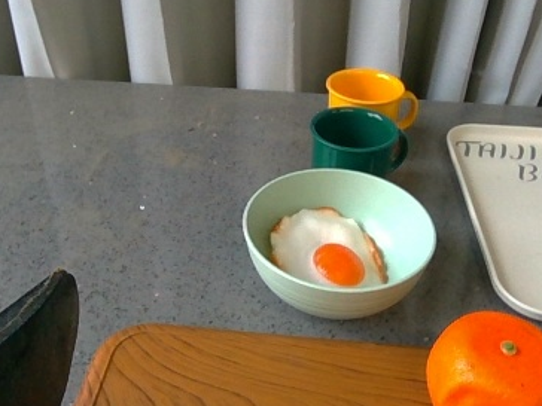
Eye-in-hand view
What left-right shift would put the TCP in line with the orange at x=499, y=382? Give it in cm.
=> Around 10.9 cm right.
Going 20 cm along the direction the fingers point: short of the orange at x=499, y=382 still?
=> No.
